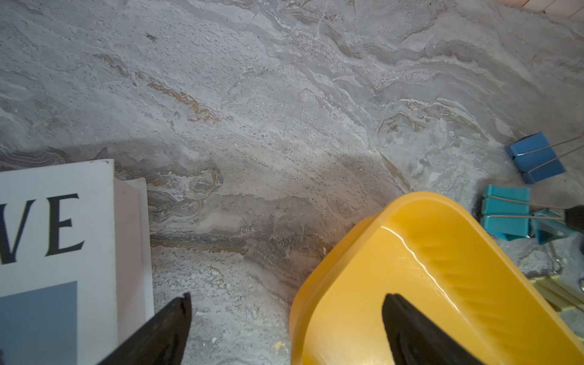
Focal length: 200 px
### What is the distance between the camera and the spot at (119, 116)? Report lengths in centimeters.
17.6

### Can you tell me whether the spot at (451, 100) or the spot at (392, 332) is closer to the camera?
spot at (392, 332)

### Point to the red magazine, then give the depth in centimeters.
not visible

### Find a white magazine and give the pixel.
(57, 236)

